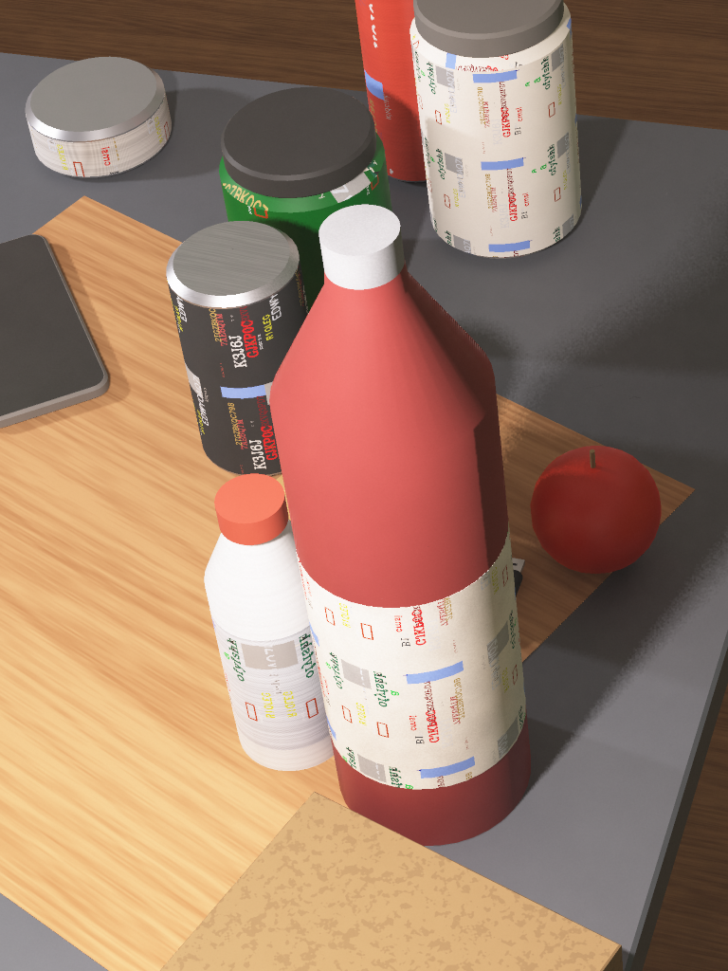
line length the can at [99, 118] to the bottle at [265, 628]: 0.50 metres
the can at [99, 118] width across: 0.08 metres
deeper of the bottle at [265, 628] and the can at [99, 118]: the can
